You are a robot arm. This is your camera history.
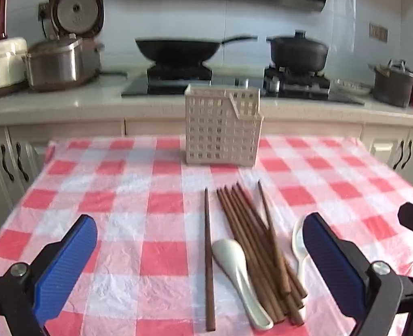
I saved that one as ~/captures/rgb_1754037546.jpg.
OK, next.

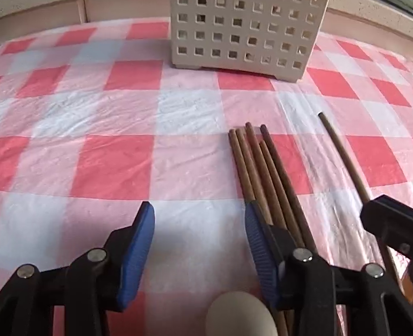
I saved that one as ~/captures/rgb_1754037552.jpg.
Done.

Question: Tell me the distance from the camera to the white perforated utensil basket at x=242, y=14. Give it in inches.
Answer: 7.6 inches

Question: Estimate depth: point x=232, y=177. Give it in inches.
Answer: 6.7 inches

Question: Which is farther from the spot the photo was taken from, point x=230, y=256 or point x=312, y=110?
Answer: point x=312, y=110

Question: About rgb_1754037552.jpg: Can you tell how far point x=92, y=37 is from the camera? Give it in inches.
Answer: 11.5 inches

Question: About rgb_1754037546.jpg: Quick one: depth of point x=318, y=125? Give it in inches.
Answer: 26.5 inches

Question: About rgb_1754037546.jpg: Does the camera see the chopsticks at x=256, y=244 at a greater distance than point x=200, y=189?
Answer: no

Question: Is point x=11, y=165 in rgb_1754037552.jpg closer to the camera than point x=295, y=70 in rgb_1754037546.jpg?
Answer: yes

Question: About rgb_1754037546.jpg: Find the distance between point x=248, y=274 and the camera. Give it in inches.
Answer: 10.7 inches

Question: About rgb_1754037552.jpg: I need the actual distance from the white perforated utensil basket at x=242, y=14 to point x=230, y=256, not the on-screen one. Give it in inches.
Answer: 7.7 inches

